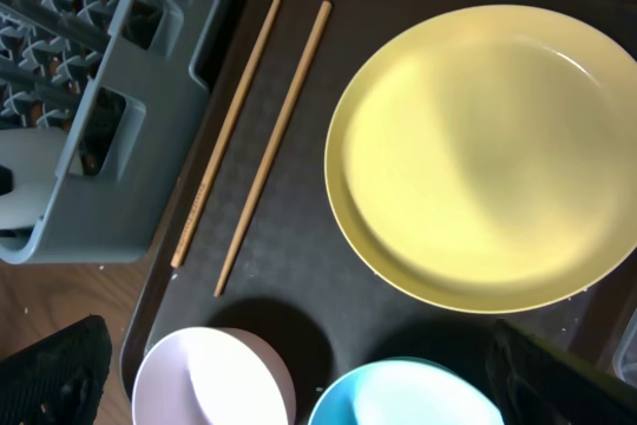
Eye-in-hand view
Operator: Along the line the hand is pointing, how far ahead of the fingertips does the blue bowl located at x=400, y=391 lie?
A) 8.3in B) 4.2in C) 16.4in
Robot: B
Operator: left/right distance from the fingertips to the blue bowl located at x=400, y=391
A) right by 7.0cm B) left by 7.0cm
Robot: A
